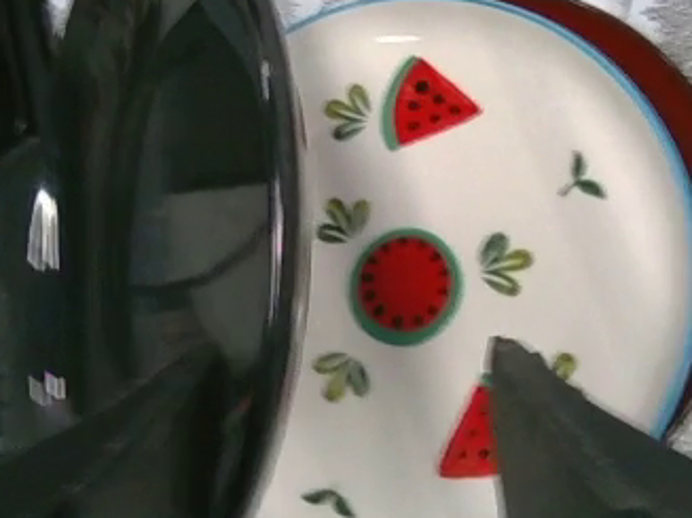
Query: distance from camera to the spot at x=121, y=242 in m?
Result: 0.212
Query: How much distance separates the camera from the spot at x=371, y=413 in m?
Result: 0.289
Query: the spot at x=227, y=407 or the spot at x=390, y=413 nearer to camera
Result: spot at x=227, y=407
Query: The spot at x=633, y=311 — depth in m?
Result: 0.261
